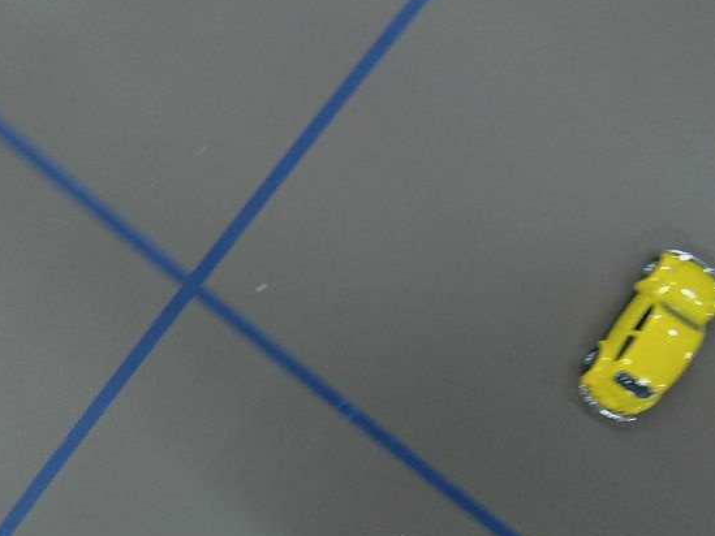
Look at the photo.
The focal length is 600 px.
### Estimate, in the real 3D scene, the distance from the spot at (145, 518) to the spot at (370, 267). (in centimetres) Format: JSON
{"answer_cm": 22.4}

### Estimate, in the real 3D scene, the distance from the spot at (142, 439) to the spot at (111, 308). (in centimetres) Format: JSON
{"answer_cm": 8.8}

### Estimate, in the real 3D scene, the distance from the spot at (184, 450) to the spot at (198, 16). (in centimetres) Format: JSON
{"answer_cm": 28.3}

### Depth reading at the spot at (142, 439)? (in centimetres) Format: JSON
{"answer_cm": 39.9}

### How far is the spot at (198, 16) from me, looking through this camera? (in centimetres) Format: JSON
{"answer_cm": 39.5}

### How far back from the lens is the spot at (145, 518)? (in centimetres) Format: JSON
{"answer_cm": 39.9}

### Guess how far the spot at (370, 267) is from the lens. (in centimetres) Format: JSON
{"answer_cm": 39.7}

